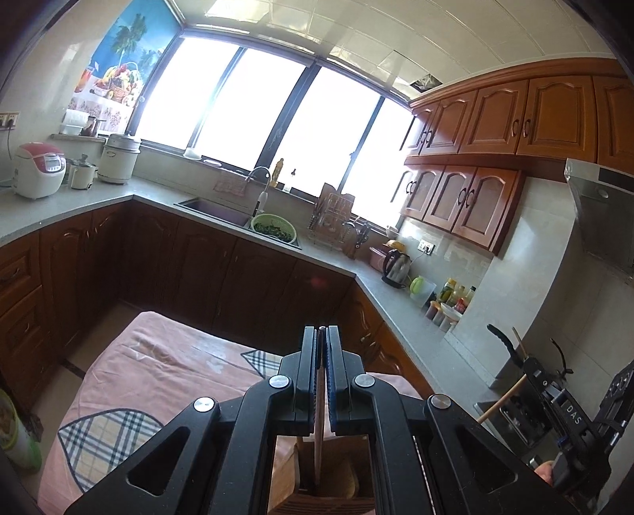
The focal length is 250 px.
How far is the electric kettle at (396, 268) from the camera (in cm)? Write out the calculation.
Actual size ≈ 19.1 cm
Endpoints: (383, 265), (408, 272)
Size in the image = sqrt((408 - 383)^2 + (272 - 265)^2) = 26 px
Depth = focal length * actual size / size in the image = 250 * 19.1 / 26 = 183.7 cm
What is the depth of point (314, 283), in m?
1.49
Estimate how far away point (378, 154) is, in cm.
200.6
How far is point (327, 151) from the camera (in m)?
1.92
